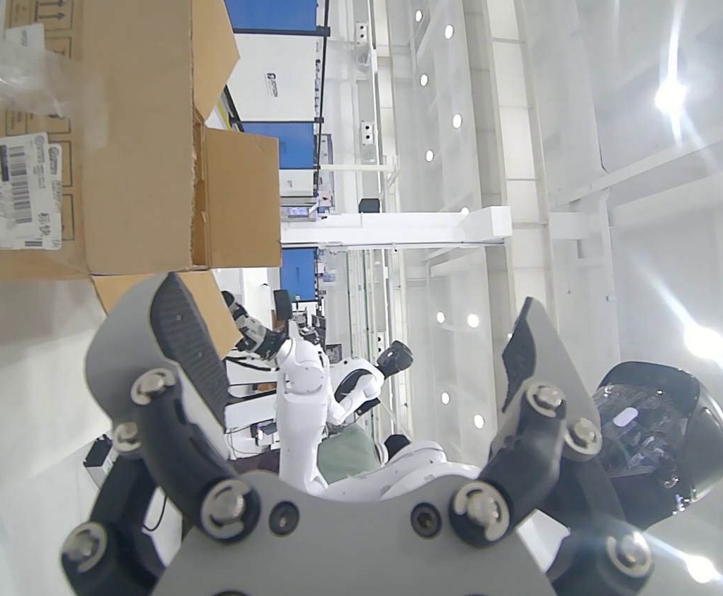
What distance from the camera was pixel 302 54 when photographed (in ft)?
9.283

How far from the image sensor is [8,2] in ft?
0.629

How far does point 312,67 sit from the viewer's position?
299.4 cm

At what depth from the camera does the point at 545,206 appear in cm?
515.1

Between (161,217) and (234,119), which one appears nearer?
(161,217)

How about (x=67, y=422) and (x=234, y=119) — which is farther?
(x=234, y=119)

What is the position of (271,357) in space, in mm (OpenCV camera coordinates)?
(-183, 122, 689)

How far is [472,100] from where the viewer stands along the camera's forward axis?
5.382m

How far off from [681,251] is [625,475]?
4.598 m

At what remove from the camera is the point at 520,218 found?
5163 mm

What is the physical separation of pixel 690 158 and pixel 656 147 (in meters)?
0.380

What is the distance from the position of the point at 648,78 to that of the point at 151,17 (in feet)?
17.485

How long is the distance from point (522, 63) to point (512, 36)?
1.440 feet

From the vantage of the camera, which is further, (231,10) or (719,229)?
(719,229)

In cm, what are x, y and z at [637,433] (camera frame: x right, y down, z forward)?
(35.4, 17.6, 42.7)

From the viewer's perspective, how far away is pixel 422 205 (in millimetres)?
6631

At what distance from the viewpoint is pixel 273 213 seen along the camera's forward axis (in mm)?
508
